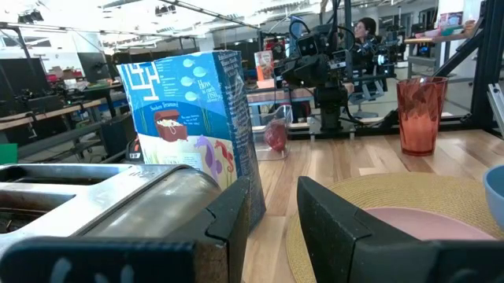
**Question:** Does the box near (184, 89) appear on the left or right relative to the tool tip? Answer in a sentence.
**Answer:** To line up with the box near (184, 89), the gripper must shift left.

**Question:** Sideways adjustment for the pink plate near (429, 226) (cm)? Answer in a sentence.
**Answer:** With respect to the gripper tips, the lateral displacement of the pink plate near (429, 226) is 21.0 cm to the right.

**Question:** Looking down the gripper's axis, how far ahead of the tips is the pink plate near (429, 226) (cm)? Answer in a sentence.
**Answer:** For the fingertips to be even with the pink plate near (429, 226), the arm must advance 16.7 cm.

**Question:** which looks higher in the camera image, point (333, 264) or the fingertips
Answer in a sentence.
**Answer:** In the camera image, the fingertips appear higher than point (333, 264).

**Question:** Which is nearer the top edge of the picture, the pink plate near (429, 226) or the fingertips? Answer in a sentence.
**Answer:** The fingertips are closer to the top edge than the pink plate near (429, 226).

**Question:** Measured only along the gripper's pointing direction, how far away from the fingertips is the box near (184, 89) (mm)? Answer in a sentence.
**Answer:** The forward offset of the box near (184, 89) from the gripper's fingertips along the gripper's pointing direction is 248 mm.

